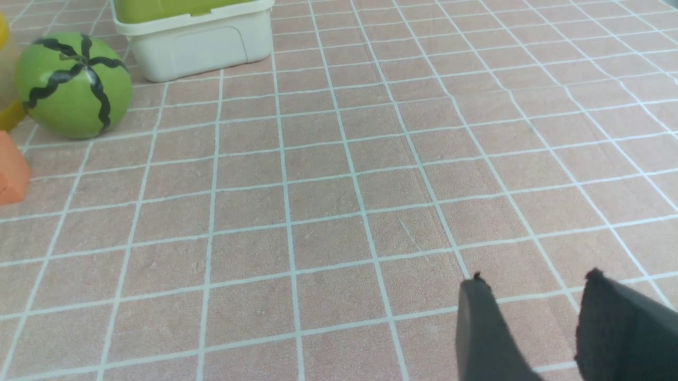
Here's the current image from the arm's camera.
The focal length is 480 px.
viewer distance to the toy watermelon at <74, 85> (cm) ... 33.3
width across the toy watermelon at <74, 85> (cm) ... 7.4
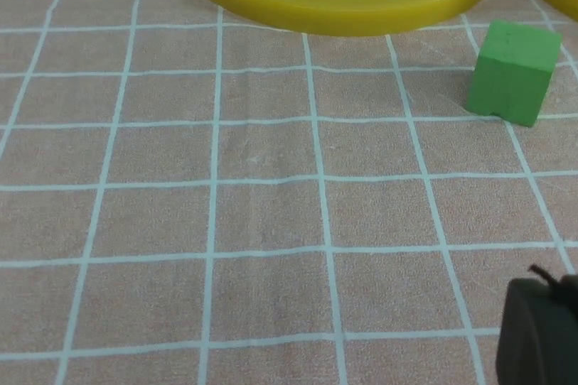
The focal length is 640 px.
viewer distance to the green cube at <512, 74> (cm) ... 29.7
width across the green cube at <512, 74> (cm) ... 3.4
